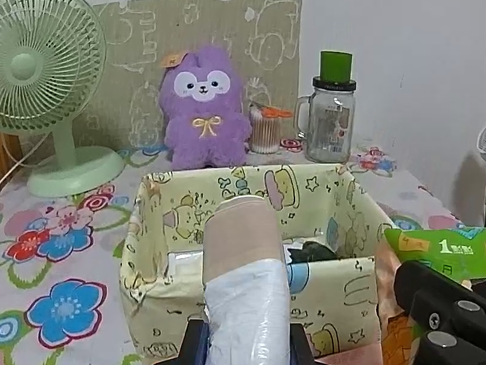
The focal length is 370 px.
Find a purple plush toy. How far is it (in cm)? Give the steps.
Position in the image: (209, 130)
Endpoints: (165, 114), (241, 103)
Size in pixels = √((241 - 165)² + (114 - 103)²) = 77 px
True size ≈ 12.5 cm
Distance from the camera = focal length · true size / size in pixels = 370 · 12.5 / 77 = 60.1 cm
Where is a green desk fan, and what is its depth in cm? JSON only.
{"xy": [31, 54], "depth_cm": 36.6}
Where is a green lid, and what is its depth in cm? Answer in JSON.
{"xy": [333, 63], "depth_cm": 52.5}
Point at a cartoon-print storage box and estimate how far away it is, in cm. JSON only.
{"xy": [320, 202], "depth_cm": 36.8}
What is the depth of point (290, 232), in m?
0.380
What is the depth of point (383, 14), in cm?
60.1
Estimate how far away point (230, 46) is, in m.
0.612
